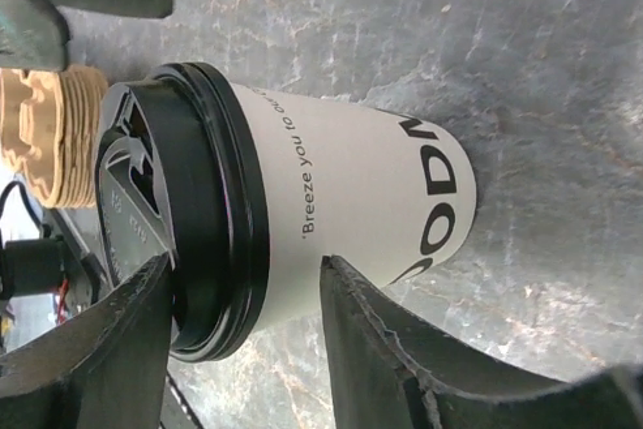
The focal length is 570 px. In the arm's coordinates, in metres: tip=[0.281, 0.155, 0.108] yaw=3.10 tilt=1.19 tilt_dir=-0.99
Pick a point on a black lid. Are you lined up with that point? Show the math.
Black lid: at (180, 181)
Where the gripper would land if lowered vertically: (417, 250)
Offset right in the picture ≈ 0.006 m (as if seen from straight overhead; perspective puts the point's pixel left of the landing spot)
Offset up in the picture ≈ 0.022 m
Picture right, in the arm's axes = (cos(yaw), sin(yaw)) = (cos(3.10), sin(3.10)) = (-0.999, 0.042)
Picture up, in the arm's axes = (-sin(yaw), cos(yaw)) = (-0.042, -0.999)
Move = offset right · picture right + offset up · picture up = 0.006 · (-0.999, 0.042) + 0.022 · (-0.042, -0.999) = (-0.007, -0.022) m
Goal = tip + move = (0.281, 0.155) + (-0.007, -0.022) = (0.274, 0.133) m
Length of the move = √((-0.007)² + (-0.022)²) = 0.023 m
Lined up (within 0.02 m)? 0.023 ≥ 0.02, so no
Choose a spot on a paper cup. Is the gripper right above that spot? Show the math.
Paper cup: at (288, 179)
Where the gripper would land if lowered vertically: (417, 250)
Offset right in the picture ≈ 0.010 m (as if seen from straight overhead; perspective puts the point's pixel left of the landing spot)
Offset up in the picture ≈ 0.023 m
Picture right, in the arm's axes = (cos(yaw), sin(yaw)) = (cos(3.10), sin(3.10)) = (-0.999, 0.042)
Picture up, in the arm's axes = (-sin(yaw), cos(yaw)) = (-0.042, -0.999)
Move = offset right · picture right + offset up · picture up = 0.010 · (-0.999, 0.042) + 0.023 · (-0.042, -0.999) = (-0.011, -0.023) m
Goal = tip + move = (0.281, 0.155) + (-0.011, -0.023) = (0.270, 0.132) m
Length of the move = √((-0.011)² + (-0.023)²) = 0.025 m
Lined up (within 0.02 m)? 0.025 ≥ 0.02, so no
